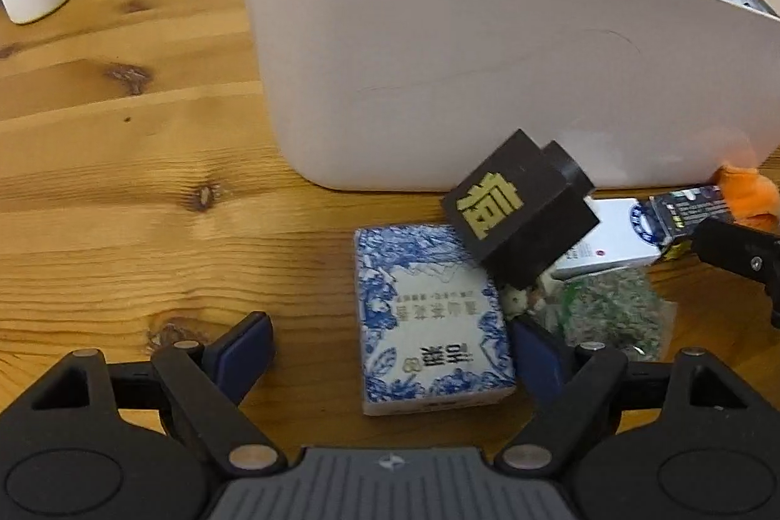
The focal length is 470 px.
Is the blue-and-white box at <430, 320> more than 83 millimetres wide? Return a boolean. False
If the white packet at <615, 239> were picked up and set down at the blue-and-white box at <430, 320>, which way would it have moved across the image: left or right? left
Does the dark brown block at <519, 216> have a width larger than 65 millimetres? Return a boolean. False
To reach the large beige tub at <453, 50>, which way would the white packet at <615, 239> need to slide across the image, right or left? left
